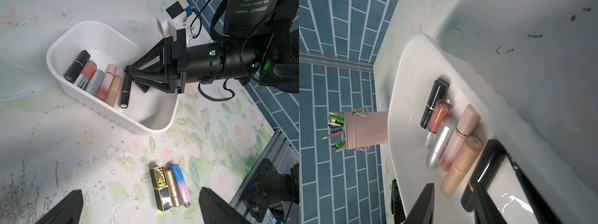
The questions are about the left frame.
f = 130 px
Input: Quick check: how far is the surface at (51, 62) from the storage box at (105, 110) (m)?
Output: 0.108 m
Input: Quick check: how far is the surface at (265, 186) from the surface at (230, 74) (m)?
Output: 0.351 m
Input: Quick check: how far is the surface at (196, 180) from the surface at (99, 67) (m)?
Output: 0.343 m
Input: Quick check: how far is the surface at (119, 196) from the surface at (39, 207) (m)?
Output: 0.121 m
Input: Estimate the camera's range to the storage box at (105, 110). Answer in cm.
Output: 22.5 cm
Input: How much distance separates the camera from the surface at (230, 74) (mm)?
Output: 205 mm
